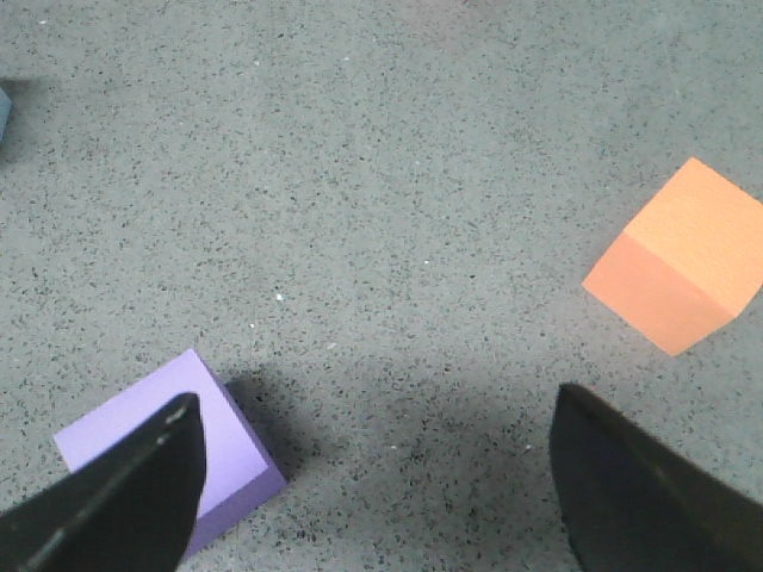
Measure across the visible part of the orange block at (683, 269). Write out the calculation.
Physical size ≈ 8.2 cm
Opposite edges: (637, 328), (744, 192)
Size in pixels = √((744 − 637)² + (328 − 192)²) = 173 px
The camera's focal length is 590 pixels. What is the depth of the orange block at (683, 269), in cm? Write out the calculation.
Depth = focal length × physical size ÷ size in pixels = 590 × 8.2 ÷ 173 = 28.0 cm
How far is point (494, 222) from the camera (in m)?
0.343
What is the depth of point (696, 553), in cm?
7.1
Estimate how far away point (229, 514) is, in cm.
24.4
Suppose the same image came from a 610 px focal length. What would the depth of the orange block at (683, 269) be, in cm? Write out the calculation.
Depth = focal length × physical size ÷ size in pixels = 610 × 8.2 ÷ 173 = 28.9 cm
